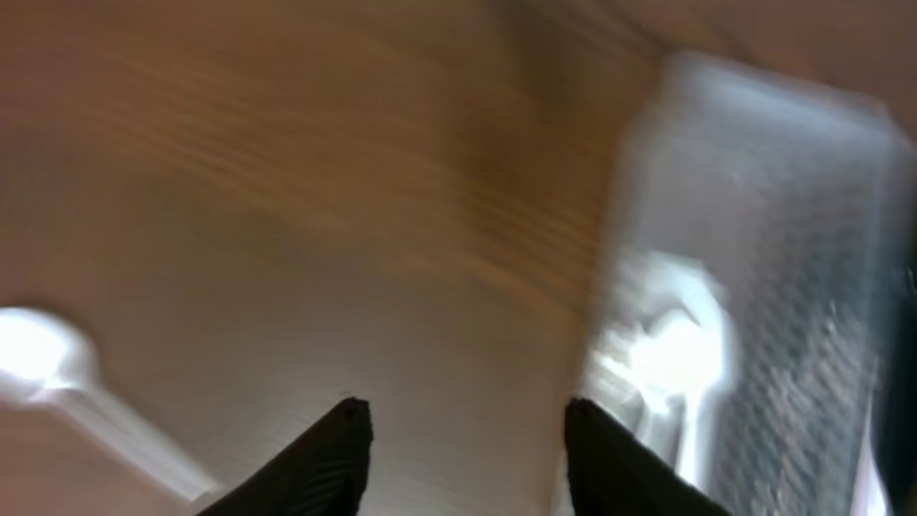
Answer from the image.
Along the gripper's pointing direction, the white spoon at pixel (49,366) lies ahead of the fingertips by 15.2cm.
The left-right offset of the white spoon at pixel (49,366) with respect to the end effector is 25.2cm left.
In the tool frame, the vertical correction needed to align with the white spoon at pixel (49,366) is 11.1cm down.
